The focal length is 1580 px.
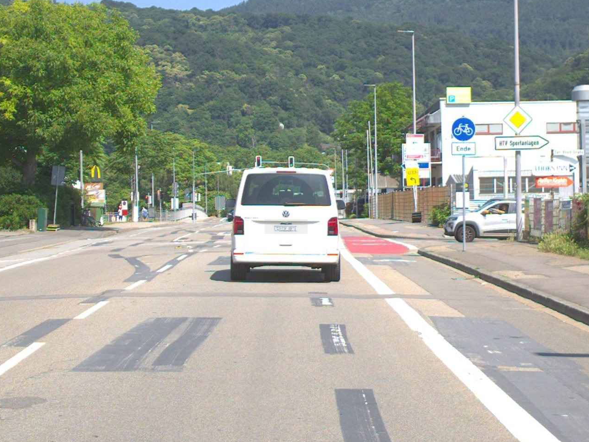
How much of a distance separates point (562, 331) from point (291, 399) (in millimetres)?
6850

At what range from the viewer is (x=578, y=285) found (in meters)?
23.7

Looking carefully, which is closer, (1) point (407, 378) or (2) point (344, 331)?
(1) point (407, 378)

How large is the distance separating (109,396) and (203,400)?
830mm

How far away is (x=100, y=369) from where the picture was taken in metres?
14.1

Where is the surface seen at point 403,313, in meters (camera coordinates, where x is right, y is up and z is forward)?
(1.40, -1.18, 20.25)

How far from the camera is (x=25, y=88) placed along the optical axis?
7334 cm

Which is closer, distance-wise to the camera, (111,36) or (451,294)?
(451,294)

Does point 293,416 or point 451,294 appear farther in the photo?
point 451,294

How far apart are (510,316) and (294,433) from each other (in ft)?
33.5

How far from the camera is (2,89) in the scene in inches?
2986

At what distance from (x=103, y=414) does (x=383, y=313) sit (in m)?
9.42

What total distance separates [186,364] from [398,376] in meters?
1.97

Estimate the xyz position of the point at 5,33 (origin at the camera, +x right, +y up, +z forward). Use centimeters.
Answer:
(-1374, 885, 7498)

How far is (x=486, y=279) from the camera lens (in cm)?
2874

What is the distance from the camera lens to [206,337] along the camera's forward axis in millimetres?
16752

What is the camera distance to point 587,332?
18071 millimetres

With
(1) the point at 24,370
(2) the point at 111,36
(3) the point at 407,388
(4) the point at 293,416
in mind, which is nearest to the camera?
(4) the point at 293,416

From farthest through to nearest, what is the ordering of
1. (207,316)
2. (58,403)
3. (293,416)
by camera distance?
(207,316) → (58,403) → (293,416)

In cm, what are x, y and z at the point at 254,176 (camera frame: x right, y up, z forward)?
(-66, 72, 2625)

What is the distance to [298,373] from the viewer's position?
45.0ft

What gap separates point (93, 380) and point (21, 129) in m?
63.3

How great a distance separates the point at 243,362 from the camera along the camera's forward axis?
14.4 metres
